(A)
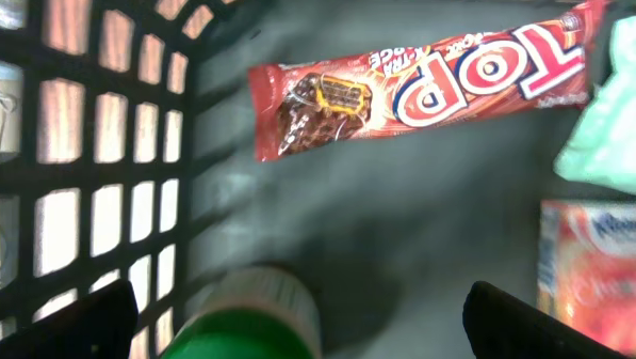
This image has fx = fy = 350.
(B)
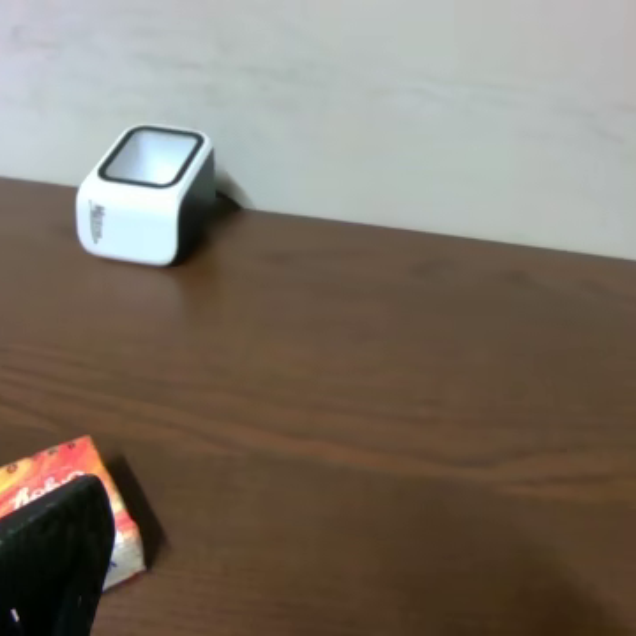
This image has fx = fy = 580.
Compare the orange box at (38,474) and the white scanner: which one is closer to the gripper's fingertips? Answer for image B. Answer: orange box
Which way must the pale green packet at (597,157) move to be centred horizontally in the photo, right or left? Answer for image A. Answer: left
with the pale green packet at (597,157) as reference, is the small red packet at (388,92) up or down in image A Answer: up
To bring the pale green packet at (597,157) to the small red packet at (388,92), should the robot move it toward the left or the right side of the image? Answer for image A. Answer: left
